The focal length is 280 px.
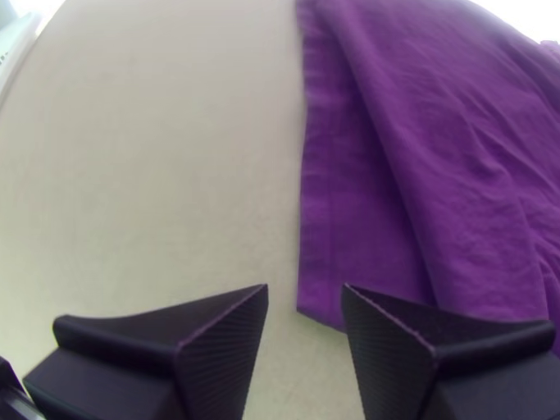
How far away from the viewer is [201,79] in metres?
0.18

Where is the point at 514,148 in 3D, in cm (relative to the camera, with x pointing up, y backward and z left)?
(5.3, -17.1, -19.2)

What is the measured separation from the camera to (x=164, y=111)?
0.562 feet

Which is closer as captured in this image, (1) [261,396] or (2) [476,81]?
(1) [261,396]

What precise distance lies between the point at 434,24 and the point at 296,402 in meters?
0.35

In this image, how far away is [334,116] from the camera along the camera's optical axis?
173 mm

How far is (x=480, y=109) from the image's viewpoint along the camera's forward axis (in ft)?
0.59

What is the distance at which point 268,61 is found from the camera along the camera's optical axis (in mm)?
185

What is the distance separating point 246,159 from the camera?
166 mm

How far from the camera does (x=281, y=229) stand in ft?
0.52

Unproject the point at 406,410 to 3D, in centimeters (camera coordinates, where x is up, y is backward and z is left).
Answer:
(-4.4, -4.5, -2.6)

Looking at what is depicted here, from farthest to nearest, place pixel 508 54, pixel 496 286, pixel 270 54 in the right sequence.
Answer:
pixel 508 54
pixel 270 54
pixel 496 286

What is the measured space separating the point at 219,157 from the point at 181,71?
0.08m

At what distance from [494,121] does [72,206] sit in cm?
32.6

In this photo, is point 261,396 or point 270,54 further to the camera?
point 270,54

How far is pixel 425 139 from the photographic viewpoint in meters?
0.16

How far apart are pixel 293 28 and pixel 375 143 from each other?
122mm

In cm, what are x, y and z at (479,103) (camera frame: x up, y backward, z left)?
(9.2, -18.2, -16.4)

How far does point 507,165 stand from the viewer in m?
0.16

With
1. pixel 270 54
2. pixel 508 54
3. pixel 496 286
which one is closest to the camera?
pixel 496 286

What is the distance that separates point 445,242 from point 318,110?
112 millimetres

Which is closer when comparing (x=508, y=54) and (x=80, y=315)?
(x=80, y=315)

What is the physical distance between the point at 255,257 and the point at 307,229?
3.2cm
